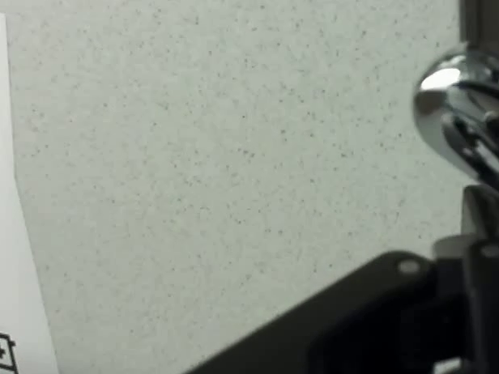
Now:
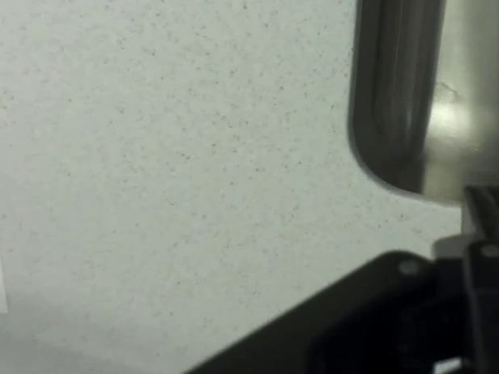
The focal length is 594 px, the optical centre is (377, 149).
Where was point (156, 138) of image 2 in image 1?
[211, 136]
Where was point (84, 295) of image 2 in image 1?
[145, 358]
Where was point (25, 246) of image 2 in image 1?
[73, 302]
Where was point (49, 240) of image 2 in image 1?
[99, 291]
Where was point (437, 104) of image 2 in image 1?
out of view
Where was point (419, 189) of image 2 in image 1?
out of view
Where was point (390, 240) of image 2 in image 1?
out of view
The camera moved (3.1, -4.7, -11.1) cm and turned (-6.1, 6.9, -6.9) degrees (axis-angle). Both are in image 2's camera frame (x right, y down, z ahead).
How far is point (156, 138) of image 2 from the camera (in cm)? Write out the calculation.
Same point in image 1: (211, 136)
Lens distortion: small
Corrected for the turn = (211, 136) rotated by (6.1, -6.9, 6.9) degrees = (136, 45)
Parallax in y = 45 - 138 = -93 px
Pixels from centre = 45 - 149 = -104 px
Depth = (focal length · move down - pixels from centre · move ahead) / parallax = (594 · (-4.7) - (-104) · (-11.1)) / (-93) = (-2791.8 - 1154.4) / (-93) = -3946.2 / (-93) = 42.4 cm
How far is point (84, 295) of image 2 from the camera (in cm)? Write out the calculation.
Same point in image 1: (145, 358)
Lens distortion: small
Corrected for the turn = (145, 358) rotated by (6.1, -6.9, 6.9) degrees = (46, 265)
Parallax in x = 46 - 84 = -38 px
Pixels from centre = 46 - 377 = -331 px
Depth = (focal length · move right - pixels from centre · move ahead) / parallax = (594 · 3.1 - (-331) · (-11.1)) / (-38) = (1841.4 - 3674.1) / (-38) = -1832.7 / (-38) = 48.2 cm
